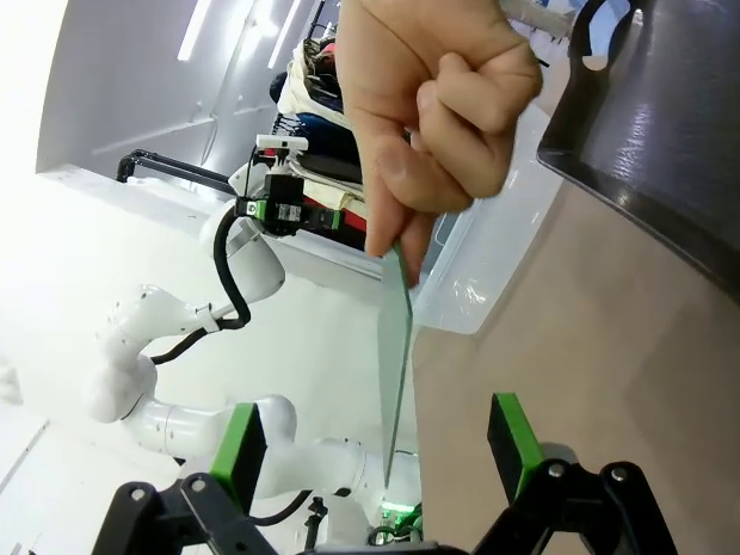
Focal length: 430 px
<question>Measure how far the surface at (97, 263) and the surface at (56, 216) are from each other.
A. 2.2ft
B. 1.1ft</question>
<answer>B</answer>
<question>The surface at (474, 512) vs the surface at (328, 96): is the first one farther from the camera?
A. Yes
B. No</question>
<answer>B</answer>
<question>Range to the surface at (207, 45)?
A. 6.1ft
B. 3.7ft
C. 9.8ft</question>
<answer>C</answer>
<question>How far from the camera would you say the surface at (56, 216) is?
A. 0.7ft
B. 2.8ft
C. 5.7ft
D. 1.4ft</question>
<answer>C</answer>
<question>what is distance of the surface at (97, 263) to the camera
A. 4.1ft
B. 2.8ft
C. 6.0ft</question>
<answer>C</answer>
